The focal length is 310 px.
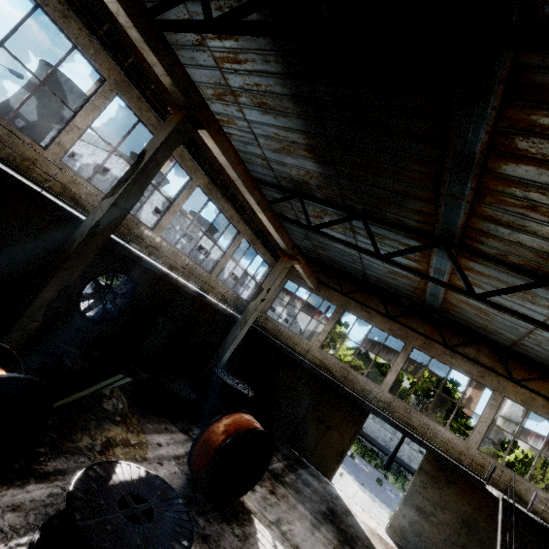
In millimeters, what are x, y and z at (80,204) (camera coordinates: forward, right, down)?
(9848, -5964, -2148)

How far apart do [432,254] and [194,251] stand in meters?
37.7

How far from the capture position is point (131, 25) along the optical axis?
647 centimetres

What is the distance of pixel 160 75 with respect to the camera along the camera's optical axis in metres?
7.47

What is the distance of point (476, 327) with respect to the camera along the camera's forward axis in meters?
13.9

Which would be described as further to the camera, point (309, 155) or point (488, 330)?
point (488, 330)

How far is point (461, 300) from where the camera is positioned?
12.5 metres

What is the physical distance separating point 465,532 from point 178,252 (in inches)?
637

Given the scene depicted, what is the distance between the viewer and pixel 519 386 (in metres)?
12.9

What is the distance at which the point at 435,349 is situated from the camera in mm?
14702

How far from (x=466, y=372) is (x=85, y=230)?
15708mm

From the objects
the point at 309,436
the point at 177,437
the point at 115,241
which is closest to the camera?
the point at 115,241

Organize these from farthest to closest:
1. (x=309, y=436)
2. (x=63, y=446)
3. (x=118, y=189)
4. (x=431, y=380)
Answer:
(x=431, y=380) > (x=309, y=436) > (x=118, y=189) > (x=63, y=446)

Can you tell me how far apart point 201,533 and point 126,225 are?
30.8 ft

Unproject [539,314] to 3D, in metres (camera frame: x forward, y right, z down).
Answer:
(9.89, 8.77, 1.33)

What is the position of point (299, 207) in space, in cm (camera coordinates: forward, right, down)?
(1393, 112, -300)

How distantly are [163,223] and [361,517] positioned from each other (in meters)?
14.5

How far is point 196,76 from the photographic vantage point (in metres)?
9.88

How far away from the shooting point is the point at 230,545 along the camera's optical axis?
6.61 metres

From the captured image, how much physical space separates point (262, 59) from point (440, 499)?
1685 centimetres

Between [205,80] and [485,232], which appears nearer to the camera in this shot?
[485,232]

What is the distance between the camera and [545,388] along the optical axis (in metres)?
12.6
